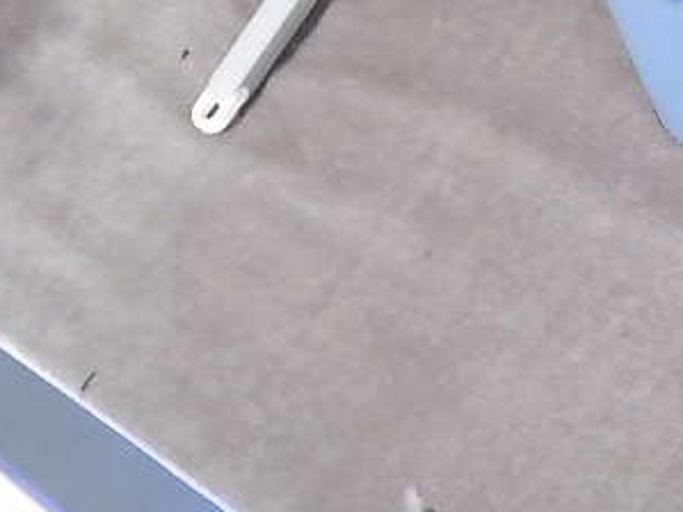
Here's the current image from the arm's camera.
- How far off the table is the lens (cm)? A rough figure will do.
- About 34 centimeters
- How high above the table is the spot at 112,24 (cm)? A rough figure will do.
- About 0 centimeters
